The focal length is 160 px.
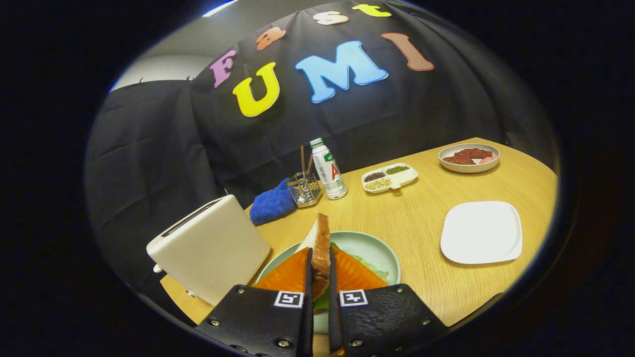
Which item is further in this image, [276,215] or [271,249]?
[276,215]

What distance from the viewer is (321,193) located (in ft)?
1.823

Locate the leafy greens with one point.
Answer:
(371, 266)

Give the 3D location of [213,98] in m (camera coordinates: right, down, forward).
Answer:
(-0.695, -0.633, 0.720)

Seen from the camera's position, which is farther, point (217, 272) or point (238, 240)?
point (238, 240)

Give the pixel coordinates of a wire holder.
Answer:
[303, 190]

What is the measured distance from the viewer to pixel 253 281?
0.754ft

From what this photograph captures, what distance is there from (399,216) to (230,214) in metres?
0.314

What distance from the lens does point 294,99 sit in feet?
2.072

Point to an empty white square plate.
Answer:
[481, 231]

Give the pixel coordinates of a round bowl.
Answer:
(469, 158)

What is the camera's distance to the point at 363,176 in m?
0.542

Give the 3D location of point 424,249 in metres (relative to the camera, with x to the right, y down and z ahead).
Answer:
(0.147, 0.106, 0.182)

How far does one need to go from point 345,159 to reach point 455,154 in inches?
17.73

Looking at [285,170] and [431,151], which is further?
[285,170]

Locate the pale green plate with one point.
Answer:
(370,247)

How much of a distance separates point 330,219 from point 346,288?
0.312 m

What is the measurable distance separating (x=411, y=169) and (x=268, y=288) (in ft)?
1.604

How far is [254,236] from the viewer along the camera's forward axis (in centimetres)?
28.3

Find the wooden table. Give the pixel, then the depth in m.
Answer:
(427, 217), 0.245 m

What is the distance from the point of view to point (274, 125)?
2.324 feet

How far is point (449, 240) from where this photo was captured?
0.162 meters

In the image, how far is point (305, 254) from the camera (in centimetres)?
12.4
